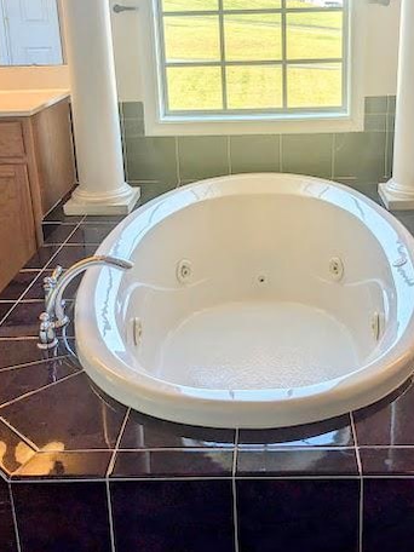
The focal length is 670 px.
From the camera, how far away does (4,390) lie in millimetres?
1550

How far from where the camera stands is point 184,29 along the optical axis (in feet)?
9.98

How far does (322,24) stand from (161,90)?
81 cm

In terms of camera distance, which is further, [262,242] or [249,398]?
[262,242]

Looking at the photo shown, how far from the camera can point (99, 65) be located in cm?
259

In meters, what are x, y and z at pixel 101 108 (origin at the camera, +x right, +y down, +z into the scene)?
(-0.42, -0.67, 2.65)

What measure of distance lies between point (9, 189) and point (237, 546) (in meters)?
1.78

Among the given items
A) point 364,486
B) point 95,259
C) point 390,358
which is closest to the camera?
point 364,486

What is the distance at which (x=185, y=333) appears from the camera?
2.40m

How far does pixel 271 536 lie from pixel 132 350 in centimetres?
77

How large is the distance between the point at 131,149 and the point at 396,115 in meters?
1.21

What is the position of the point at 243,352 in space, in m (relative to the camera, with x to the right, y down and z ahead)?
(0.12, 0.25, 2.27)

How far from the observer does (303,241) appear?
2642 mm

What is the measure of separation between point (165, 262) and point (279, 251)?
0.50 m

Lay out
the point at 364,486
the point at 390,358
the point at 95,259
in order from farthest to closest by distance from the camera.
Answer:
the point at 95,259, the point at 390,358, the point at 364,486

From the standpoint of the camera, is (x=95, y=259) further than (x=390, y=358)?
Yes

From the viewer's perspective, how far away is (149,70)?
302 cm

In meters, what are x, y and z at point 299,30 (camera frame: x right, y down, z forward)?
(0.43, -1.14, 3.01)

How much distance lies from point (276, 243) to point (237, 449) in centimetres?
148

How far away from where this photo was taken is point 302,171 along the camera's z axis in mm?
3072

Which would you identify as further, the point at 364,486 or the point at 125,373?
the point at 125,373

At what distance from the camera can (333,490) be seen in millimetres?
1217

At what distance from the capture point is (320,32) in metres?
2.99
